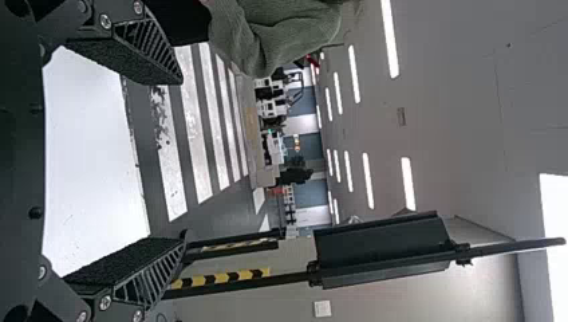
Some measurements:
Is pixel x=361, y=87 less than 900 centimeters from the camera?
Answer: yes
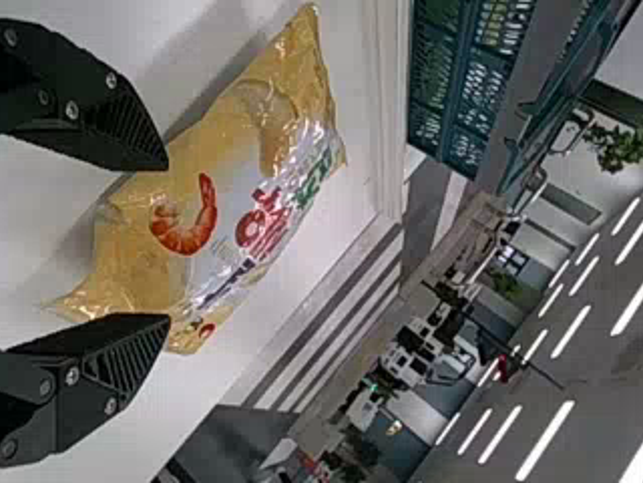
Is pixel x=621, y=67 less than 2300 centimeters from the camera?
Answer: yes
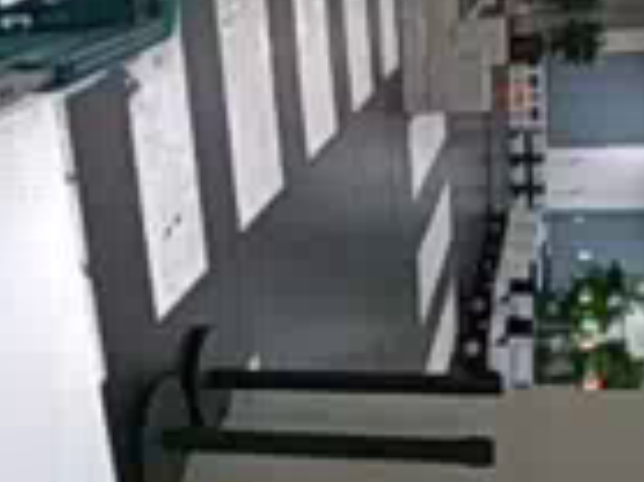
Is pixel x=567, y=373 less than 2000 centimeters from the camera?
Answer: yes
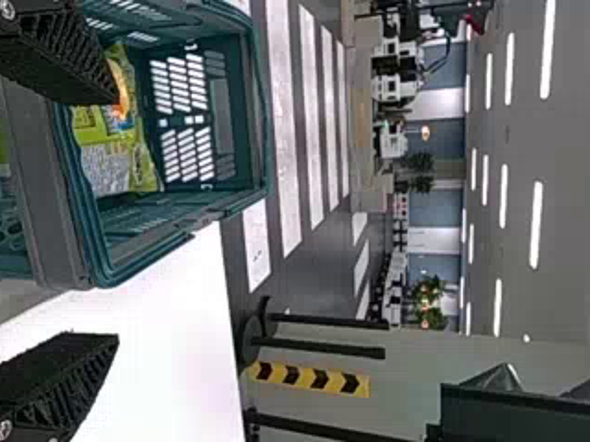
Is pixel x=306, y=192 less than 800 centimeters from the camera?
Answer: yes
